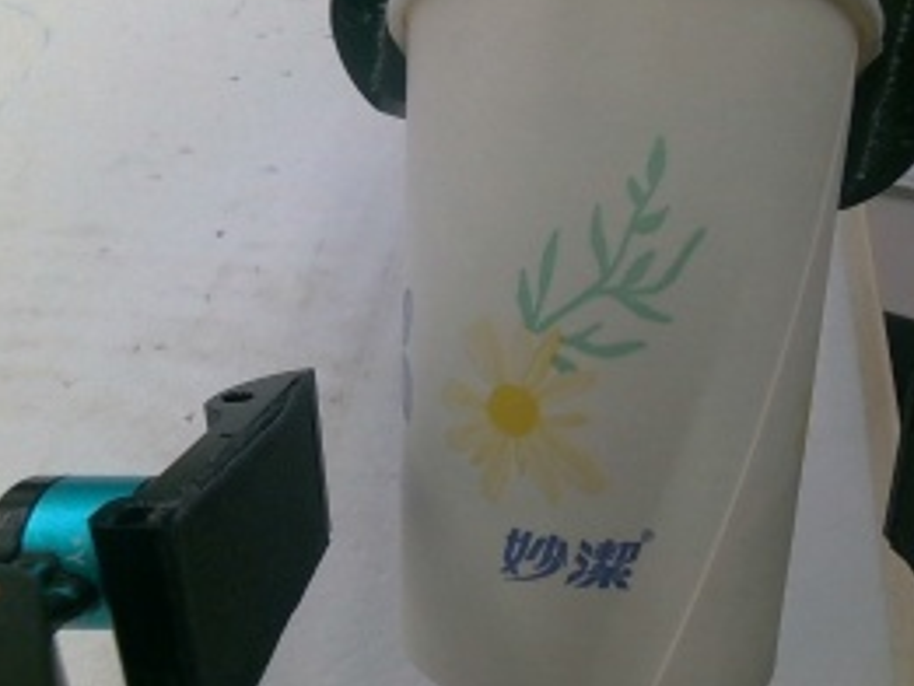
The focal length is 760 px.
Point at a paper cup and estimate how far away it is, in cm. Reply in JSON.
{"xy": [628, 110], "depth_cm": 7.6}
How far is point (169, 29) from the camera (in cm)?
30.2
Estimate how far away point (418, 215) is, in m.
0.089
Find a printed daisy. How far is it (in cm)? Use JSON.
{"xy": [509, 439], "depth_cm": 8.1}
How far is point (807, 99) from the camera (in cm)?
8.1
